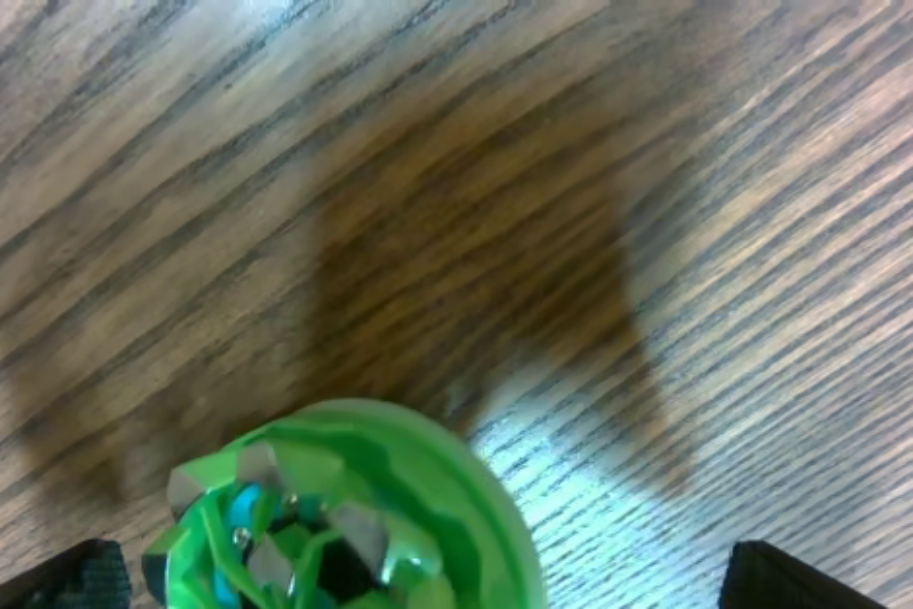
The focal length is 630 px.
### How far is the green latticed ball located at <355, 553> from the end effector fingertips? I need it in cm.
2.4

